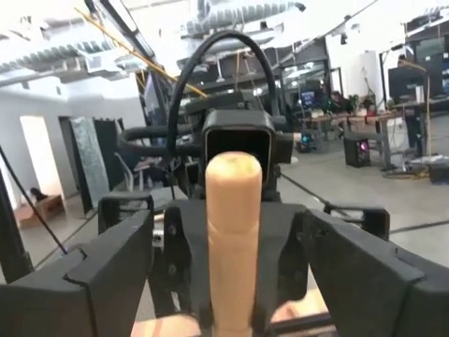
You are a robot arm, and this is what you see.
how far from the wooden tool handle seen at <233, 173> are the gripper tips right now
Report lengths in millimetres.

27

